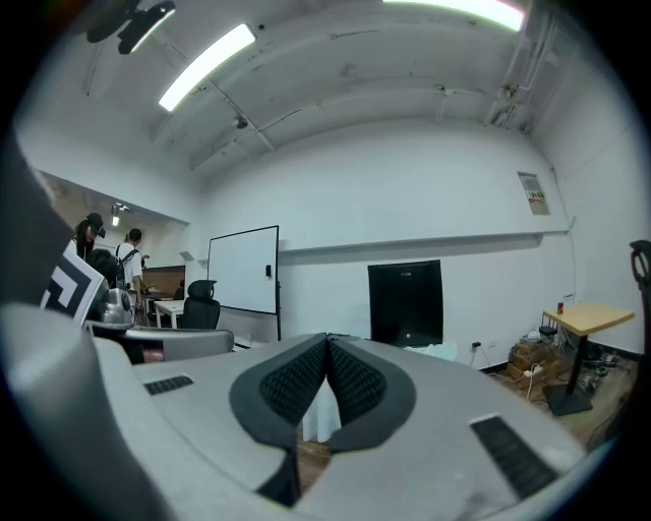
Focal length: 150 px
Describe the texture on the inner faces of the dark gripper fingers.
They have a raised, criss-cross grid of small bumps.
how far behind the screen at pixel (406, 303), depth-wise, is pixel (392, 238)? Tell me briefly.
Close to 0.541 meters.
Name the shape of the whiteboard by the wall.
Rectangular.
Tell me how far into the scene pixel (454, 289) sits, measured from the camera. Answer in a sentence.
I'd say 1.179 meters.
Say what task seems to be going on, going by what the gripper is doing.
No clear task; the gripper looks empty.
